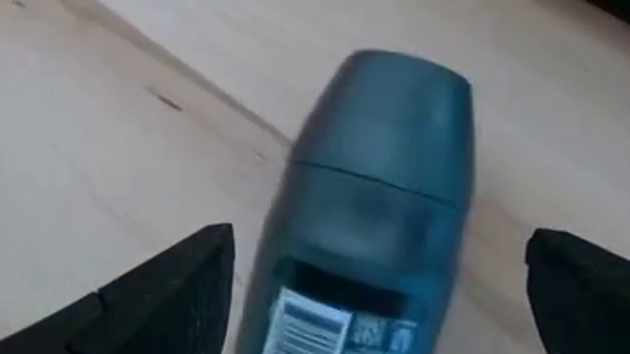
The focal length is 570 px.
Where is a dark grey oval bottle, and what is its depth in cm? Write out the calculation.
Position in the image: (362, 206)
Endpoints: (260, 242), (450, 293)
Size in the image = sqrt((450 - 260)^2 + (293 - 242)^2) = 197 px
Actual size: about 4.3 cm
Distance = focal length * actual size / size in the image = 570 * 4.3 / 197 = 12.4 cm
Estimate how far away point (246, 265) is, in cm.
15.4
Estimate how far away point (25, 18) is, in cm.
18.9
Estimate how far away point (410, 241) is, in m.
0.12
